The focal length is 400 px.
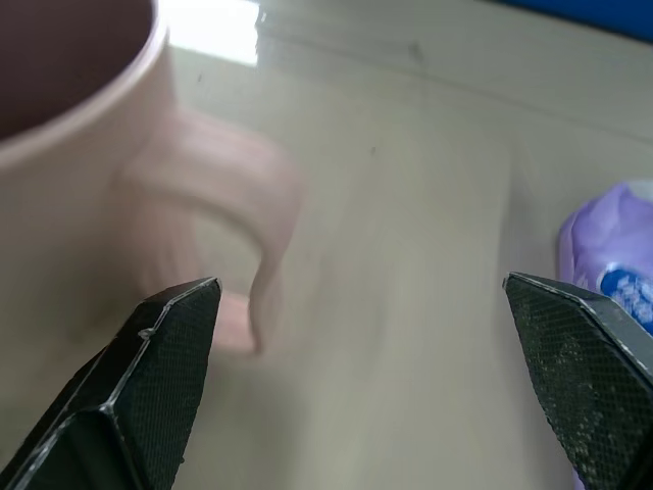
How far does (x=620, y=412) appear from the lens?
0.062 metres

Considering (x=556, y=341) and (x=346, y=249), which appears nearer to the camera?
(x=556, y=341)

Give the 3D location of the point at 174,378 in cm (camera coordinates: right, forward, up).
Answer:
(-2.6, 7.2, -2.4)

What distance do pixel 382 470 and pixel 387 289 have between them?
0.059 m

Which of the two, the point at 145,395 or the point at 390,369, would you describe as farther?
the point at 390,369

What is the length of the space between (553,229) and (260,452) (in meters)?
0.152

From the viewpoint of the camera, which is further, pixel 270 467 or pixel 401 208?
pixel 401 208

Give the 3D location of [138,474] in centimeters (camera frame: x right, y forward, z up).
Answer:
(-2.8, 6.1, -3.5)

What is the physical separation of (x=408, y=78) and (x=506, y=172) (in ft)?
0.256

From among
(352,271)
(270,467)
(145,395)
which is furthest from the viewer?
(352,271)

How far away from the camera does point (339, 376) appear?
128 mm

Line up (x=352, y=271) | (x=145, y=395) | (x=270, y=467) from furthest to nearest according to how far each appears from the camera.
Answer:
(x=352, y=271) > (x=270, y=467) > (x=145, y=395)

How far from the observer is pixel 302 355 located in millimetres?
128

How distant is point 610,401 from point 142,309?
0.267 feet

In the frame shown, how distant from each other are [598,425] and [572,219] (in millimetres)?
118

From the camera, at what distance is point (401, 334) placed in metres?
0.140

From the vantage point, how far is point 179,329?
7.5 cm

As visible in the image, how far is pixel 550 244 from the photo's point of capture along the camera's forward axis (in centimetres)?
17.2

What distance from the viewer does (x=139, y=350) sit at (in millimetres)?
65

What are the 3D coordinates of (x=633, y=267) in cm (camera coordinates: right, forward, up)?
(10.8, 13.8, -0.8)

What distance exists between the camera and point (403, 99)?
0.701 feet

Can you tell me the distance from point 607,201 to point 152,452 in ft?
0.564

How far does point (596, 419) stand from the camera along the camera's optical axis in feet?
0.220
